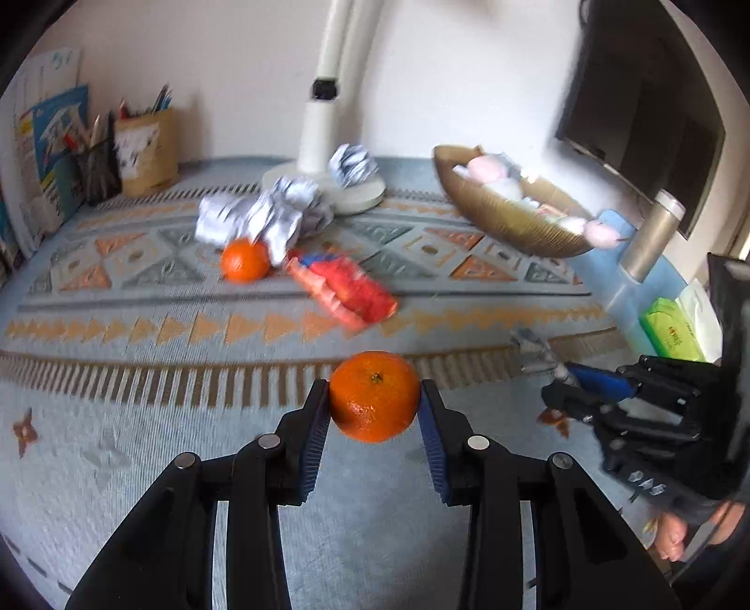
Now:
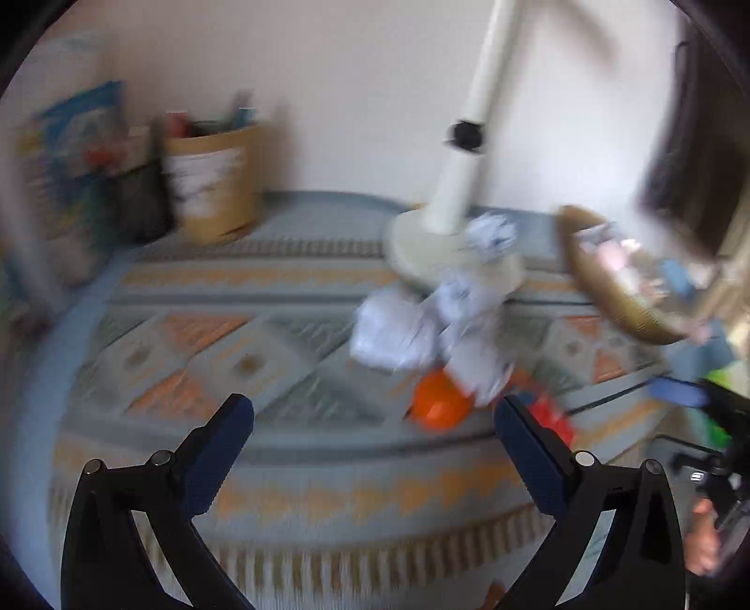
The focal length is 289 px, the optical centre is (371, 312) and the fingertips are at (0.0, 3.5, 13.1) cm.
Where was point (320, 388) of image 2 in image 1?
[173, 264]
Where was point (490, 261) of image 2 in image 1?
[346, 187]
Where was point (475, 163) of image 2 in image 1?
[331, 110]
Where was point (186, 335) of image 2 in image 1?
[104, 247]
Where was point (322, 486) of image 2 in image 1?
[146, 319]
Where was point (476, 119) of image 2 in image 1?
[326, 76]
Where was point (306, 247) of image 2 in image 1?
[205, 192]
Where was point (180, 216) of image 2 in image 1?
[121, 178]
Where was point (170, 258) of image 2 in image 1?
[111, 208]
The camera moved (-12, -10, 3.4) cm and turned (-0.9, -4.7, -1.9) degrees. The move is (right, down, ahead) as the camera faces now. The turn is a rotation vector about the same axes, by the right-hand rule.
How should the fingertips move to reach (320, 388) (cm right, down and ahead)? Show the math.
Match in image 1: (173, 264)
Lens distortion: too large to triangulate
Depth by eye ~ 18.2 cm
Right of the camera = (x - centre x) * depth / focal length = (320 - 371) * 18.2 / 289 = -3.2 cm
Down from the camera = (y - centre y) * depth / focal length = (388 - 312) * 18.2 / 289 = 4.8 cm
From the fingertips = (right, down, depth) - fingertips = (-3.2, 4.8, 18.2) - (0.0, 3.5, 13.1) = (-3.2, 1.3, 5.1) cm
Would closing now pinch that exact spot? no
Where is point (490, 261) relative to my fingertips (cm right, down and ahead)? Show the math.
Match in image 1: (346, 187)
Lens distortion: too large to triangulate
Depth by eye ~ 28.0 cm
Right of the camera ~ 12.4 cm
Down from the camera ~ -5.4 cm
From the fingertips = (right, down, depth) - fingertips = (12.4, -5.4, 28.0) - (0.0, 3.5, 13.1) = (12.4, -8.9, 14.9) cm
Would closing now pinch that exact spot? no
